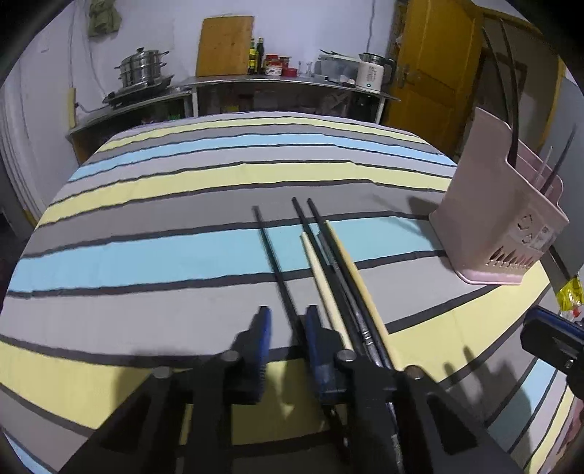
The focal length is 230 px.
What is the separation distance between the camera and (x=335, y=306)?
135 mm

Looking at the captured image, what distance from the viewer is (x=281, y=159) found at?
0.823ft

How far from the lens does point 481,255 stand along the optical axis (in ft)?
0.465

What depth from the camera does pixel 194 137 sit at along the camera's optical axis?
0.294 m

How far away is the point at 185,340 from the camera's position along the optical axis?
0.368 ft

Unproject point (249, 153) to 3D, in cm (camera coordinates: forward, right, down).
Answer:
(25.8, -4.9, -12.8)

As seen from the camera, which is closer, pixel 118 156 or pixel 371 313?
pixel 371 313

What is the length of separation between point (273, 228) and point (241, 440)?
14.8 cm

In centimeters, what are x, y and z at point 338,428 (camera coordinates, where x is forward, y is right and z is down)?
(8.9, 2.5, 9.0)

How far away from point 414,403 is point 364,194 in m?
0.204

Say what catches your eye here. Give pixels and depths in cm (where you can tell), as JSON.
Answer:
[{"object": "steamer pot", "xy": [142, 68]}, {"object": "single black chopstick", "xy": [274, 263], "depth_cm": 15.4}, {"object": "metal counter", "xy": [255, 78], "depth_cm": 82.6}, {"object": "striped tablecloth", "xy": [146, 255], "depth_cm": 14.6}, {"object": "yellow door", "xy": [431, 66]}]

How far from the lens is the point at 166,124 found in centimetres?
35.0

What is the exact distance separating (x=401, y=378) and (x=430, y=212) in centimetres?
21.7

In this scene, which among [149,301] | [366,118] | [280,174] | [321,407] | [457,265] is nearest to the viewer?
[321,407]

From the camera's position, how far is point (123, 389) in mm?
85

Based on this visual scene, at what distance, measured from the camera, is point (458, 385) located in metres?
0.098

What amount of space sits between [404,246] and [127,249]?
0.763 feet

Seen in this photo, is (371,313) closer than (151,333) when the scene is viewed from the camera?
No
